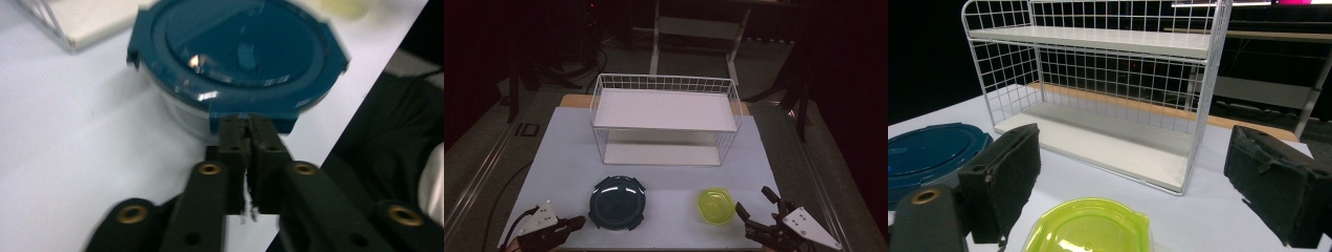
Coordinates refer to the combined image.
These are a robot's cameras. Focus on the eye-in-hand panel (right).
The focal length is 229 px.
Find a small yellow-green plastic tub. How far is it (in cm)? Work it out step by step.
Pixel: (1090, 226)
Opposite edges: (1035, 224), (1149, 224)
Size in the image = 1149 - 1035 = 114 px
Real size ≈ 10.4 cm
Depth = focal length · real size / size in the image = 229 · 10.4 / 114 = 20.9 cm
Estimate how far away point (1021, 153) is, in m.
0.079
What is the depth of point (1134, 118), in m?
0.526
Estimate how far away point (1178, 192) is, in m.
0.322
